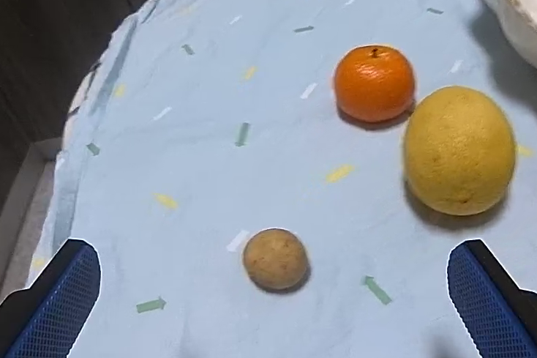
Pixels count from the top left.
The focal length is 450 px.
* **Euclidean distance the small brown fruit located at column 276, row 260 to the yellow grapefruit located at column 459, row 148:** 9 cm.
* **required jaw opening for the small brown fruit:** 3 cm.
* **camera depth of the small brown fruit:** 18 cm.
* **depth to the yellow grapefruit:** 17 cm.
